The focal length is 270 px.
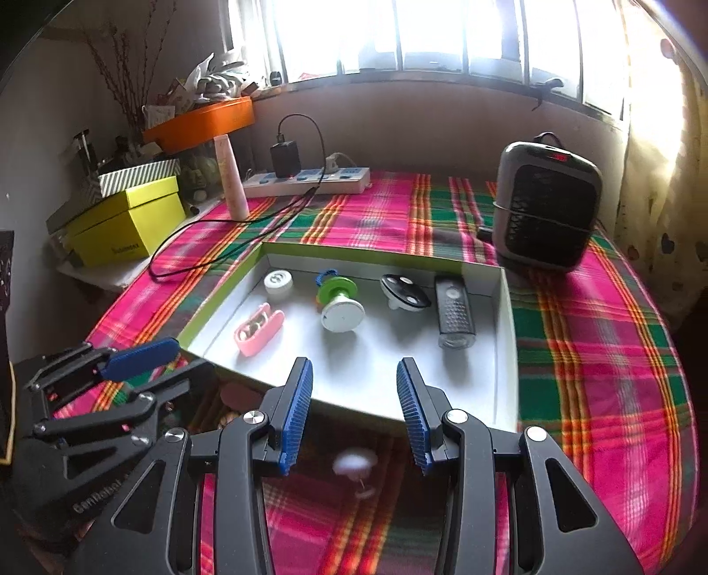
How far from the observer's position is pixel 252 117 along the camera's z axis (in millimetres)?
523

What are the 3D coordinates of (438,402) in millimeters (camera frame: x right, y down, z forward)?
(30, 36, 86)

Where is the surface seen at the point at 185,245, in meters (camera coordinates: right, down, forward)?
(-0.265, -0.082, 0.371)

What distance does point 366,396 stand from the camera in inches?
6.94

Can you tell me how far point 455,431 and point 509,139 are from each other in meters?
0.595

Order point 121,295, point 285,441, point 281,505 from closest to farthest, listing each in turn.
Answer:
point 285,441
point 281,505
point 121,295

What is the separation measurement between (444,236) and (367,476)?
0.865ft

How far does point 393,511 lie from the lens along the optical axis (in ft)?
0.390

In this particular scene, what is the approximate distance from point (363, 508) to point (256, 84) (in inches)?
29.25

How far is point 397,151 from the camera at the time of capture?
0.531 meters

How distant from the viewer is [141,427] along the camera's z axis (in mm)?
76

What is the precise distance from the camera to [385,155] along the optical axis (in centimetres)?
54.6

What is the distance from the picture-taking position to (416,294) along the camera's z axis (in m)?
0.220

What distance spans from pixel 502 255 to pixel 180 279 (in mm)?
393

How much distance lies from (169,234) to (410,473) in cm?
52.7

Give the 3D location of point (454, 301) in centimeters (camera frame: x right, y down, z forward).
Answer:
(8.0, 0.3, 20.1)

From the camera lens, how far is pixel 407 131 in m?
0.497

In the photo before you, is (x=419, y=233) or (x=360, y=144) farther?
(x=360, y=144)

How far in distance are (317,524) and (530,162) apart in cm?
32.4

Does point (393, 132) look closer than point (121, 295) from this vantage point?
No

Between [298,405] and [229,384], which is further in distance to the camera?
[229,384]

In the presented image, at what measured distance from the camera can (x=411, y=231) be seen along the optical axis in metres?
0.317

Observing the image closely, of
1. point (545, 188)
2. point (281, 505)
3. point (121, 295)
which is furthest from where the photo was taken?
point (121, 295)
